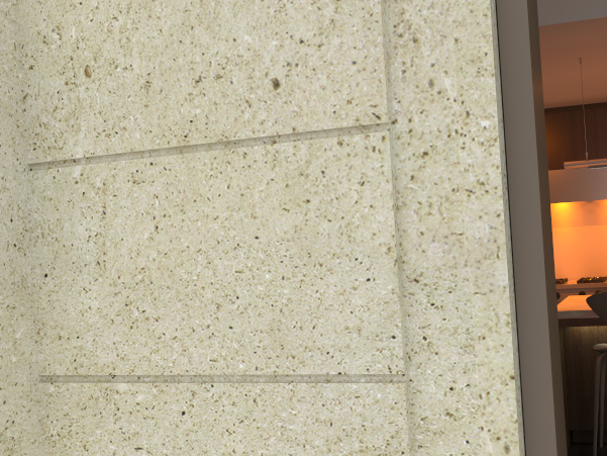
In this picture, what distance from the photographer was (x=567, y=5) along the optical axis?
5008 millimetres

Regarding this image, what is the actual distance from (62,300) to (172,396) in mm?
387

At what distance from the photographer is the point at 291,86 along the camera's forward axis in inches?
78.4

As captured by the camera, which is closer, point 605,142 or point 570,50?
point 570,50

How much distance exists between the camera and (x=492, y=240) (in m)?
1.83

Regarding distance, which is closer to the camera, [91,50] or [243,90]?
[243,90]

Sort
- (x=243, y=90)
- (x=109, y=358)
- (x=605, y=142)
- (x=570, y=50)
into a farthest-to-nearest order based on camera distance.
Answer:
(x=605, y=142), (x=570, y=50), (x=109, y=358), (x=243, y=90)

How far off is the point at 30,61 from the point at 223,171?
628 mm

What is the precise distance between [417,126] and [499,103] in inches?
7.0

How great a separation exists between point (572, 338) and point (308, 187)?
4303mm

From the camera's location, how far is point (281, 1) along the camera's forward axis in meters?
2.00

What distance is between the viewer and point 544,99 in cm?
792

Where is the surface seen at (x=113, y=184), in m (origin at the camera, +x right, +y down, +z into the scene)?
(-0.46, -0.11, 2.19)

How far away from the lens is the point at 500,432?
6.00ft

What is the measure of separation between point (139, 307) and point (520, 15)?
3.61 ft

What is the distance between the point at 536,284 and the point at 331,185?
485 mm

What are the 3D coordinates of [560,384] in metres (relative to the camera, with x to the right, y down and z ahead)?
(0.56, 0.34, 1.94)

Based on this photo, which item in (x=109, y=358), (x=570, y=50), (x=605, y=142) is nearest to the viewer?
(x=109, y=358)

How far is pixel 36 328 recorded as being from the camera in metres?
2.29

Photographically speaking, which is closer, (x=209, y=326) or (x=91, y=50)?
(x=209, y=326)

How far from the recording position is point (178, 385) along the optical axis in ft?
6.96

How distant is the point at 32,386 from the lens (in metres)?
2.27

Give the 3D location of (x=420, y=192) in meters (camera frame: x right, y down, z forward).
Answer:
(0.25, -0.08, 1.90)
